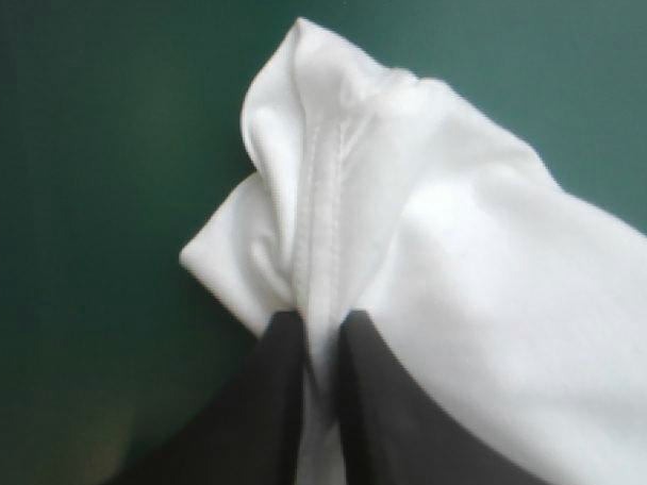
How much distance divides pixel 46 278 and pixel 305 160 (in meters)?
0.073

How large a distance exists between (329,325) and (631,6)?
4.82 inches

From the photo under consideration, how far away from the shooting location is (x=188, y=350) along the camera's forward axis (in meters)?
0.131

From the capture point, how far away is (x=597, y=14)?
0.145 m

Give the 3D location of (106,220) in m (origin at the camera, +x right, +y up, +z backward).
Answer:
(-0.057, 0.006, -0.139)

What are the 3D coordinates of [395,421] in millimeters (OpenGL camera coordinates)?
(10, -25, -76)

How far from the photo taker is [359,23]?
147 millimetres

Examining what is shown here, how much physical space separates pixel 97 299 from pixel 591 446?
0.390ft

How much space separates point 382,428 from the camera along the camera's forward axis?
74mm

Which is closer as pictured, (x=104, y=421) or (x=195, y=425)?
(x=195, y=425)

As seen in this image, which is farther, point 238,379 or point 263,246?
point 263,246

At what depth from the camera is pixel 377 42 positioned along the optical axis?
14.6 cm

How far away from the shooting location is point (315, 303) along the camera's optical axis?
4.62 inches

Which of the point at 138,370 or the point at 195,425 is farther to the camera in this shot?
the point at 138,370

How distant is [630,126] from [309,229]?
0.292 feet

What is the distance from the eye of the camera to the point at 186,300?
5.27 inches

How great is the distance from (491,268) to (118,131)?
0.104m

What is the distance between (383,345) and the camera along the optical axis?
0.329 ft

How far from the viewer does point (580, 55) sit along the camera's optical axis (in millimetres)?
142

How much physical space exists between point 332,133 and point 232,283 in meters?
0.045

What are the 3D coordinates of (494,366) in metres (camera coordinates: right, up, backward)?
(0.037, -0.027, -0.117)
